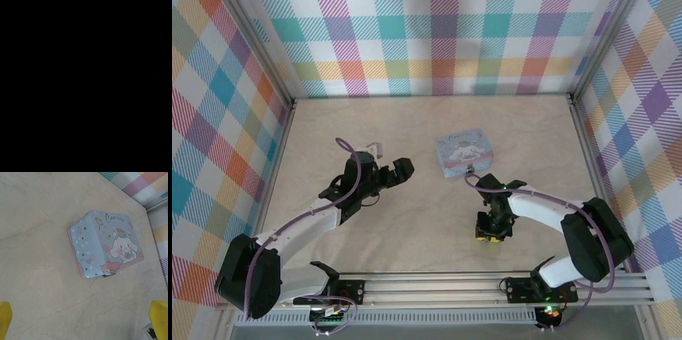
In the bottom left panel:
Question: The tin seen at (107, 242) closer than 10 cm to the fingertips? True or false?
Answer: false

